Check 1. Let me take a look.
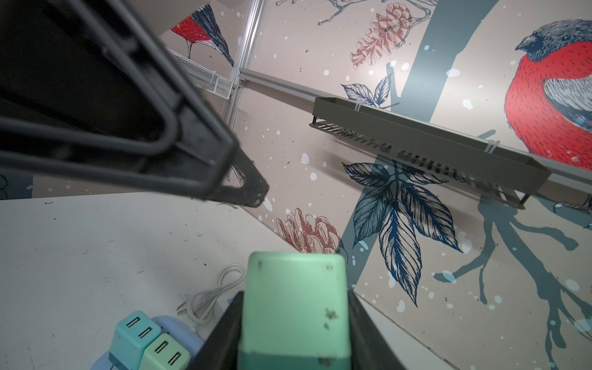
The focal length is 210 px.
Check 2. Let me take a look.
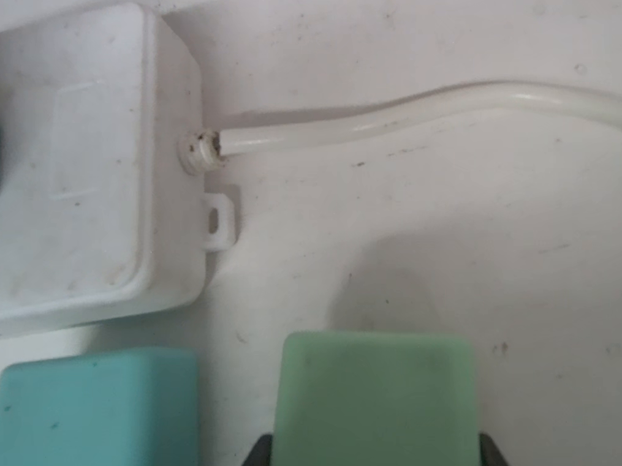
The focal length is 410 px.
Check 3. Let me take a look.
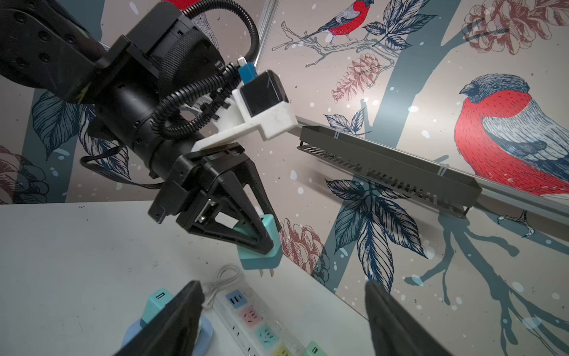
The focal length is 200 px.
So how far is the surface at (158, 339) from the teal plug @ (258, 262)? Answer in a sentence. The direct distance between the surface at (158, 339) and the teal plug @ (258, 262) works out to 138 mm.
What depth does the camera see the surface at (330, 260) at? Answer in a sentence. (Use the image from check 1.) The surface at (330, 260) sits 82 mm from the camera.
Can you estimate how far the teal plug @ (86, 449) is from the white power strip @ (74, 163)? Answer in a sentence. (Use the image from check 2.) The white power strip @ (74, 163) and the teal plug @ (86, 449) sit about 63 mm from each other.
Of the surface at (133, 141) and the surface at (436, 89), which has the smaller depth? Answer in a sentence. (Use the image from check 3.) Comparing the surface at (133, 141) and the surface at (436, 89), the smaller distance from the camera belongs to the surface at (133, 141).
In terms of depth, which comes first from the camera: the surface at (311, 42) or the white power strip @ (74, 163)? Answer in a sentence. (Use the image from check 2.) Between the surface at (311, 42) and the white power strip @ (74, 163), the one that comes first in depth is the white power strip @ (74, 163).
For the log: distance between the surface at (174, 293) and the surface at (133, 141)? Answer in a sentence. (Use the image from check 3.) The direct distance between the surface at (174, 293) and the surface at (133, 141) works out to 323 mm.
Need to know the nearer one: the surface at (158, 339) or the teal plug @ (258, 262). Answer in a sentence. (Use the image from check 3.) The nearer to the camera, of the surface at (158, 339) and the teal plug @ (258, 262), is the surface at (158, 339).
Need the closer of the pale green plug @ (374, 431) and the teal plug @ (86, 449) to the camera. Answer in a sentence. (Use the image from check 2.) Between the pale green plug @ (374, 431) and the teal plug @ (86, 449), the one that comes first in depth is the pale green plug.
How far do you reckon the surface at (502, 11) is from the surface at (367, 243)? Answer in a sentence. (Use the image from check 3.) The distance of the surface at (502, 11) from the surface at (367, 243) is about 643 mm.
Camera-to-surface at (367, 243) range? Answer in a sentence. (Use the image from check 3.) Seen from the camera, the surface at (367, 243) lies at a depth of 598 mm.
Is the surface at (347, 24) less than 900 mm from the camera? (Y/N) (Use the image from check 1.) Y
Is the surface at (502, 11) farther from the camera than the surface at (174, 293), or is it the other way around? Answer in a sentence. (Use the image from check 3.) Of the surface at (502, 11) and the surface at (174, 293), the more distant from the viewpoint is the surface at (502, 11).
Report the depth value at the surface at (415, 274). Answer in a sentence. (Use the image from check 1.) The distance from the camera to the surface at (415, 274) comes out to 513 mm.
